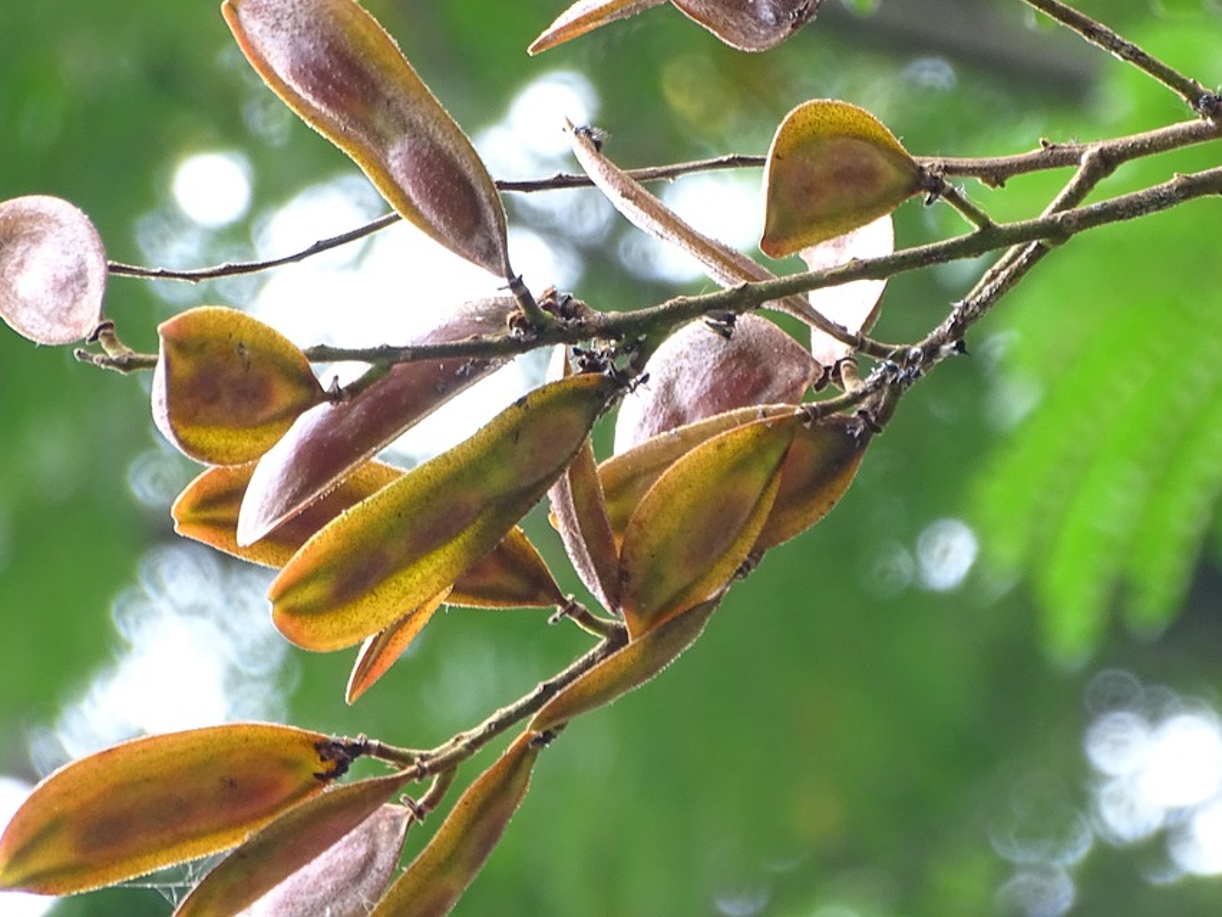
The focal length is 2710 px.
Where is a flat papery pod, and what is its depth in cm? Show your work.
Location: (289, 537)
Endpoints: (178, 497), (564, 596)
Size in the image = √((564 - 178)² + (596 - 497)²) = 398 px
True size ≈ 6.3 cm
Depth = focal length · true size / size in the image = 2710 · 6.3 / 398 = 42.9 cm
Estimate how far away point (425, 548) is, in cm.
39.2
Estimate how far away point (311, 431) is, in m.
0.394
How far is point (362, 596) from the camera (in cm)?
39.5
